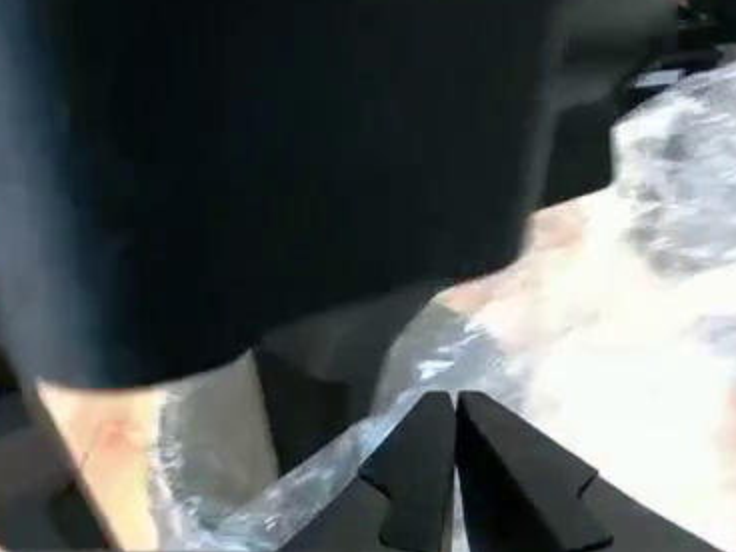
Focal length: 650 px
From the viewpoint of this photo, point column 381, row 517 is 6 centimeters away.
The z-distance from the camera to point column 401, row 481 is 7 centimeters.
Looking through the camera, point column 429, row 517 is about 6 centimeters away.
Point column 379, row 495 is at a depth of 7 centimeters.
